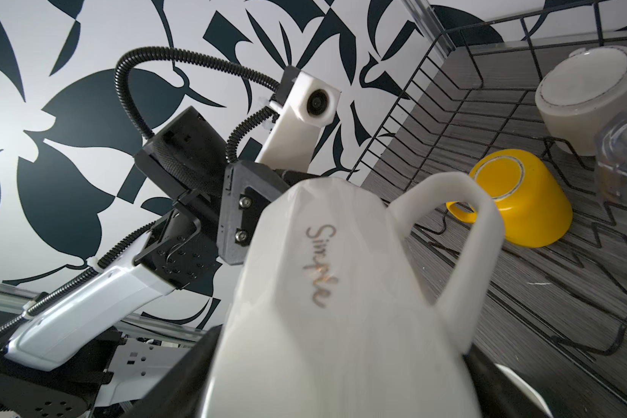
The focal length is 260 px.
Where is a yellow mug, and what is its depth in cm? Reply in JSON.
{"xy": [512, 175], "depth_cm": 25.9}
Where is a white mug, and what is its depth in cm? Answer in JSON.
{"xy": [596, 84], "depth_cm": 25.2}
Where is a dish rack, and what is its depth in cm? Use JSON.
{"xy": [603, 298], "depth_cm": 26.3}
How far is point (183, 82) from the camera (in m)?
0.504
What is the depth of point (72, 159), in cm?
48.5
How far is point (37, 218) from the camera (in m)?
0.497
